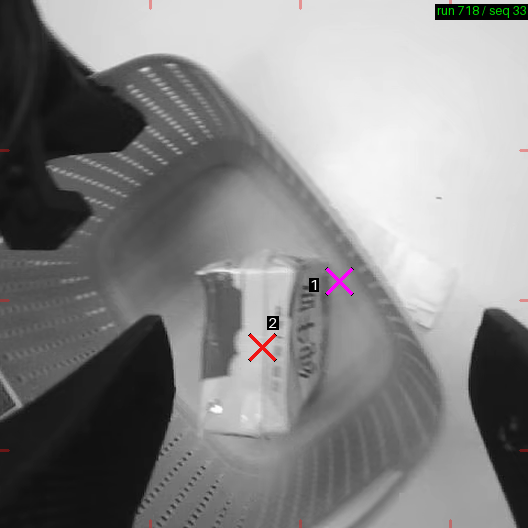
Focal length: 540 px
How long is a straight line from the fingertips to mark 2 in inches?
Right now, mark 2 is 5.3 in from the gripper tips.
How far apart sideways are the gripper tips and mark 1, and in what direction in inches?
To line the gripper up with mark 1, it needs to move 0.5 in to the right.
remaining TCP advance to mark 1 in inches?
Projected onto the approach axis, the distance from the fingertips to mark 1 comes to 7.9 in.
